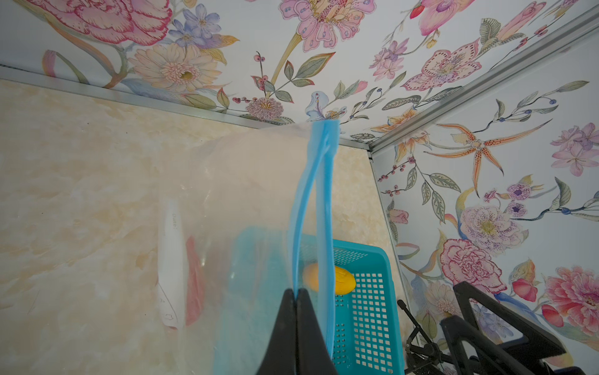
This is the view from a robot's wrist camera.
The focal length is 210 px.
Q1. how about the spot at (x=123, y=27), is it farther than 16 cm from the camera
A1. yes

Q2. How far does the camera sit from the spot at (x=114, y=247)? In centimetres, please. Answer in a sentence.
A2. Measured from the camera, the spot at (x=114, y=247) is 30.5 cm away.

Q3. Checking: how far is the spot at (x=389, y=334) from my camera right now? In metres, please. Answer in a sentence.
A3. Measured from the camera, the spot at (x=389, y=334) is 0.417 m away.

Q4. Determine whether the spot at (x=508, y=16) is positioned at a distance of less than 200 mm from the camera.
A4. no

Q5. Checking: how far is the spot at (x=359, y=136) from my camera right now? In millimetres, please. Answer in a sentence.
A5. The range from the camera to the spot at (x=359, y=136) is 729 mm.

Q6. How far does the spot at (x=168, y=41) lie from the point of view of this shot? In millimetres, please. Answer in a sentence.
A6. The distance between the lens and the spot at (x=168, y=41) is 318 mm.

